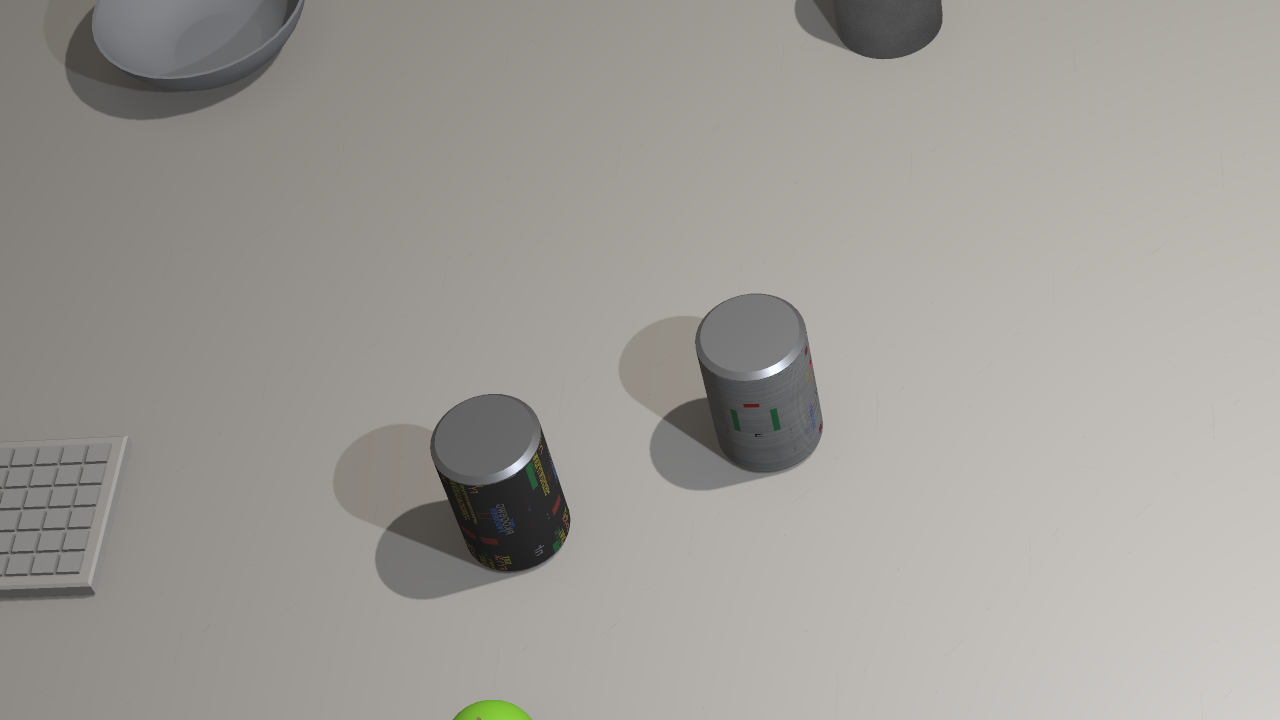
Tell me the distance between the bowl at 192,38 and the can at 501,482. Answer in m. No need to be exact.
0.7
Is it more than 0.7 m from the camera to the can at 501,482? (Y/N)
Y
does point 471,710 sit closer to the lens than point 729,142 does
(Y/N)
Y
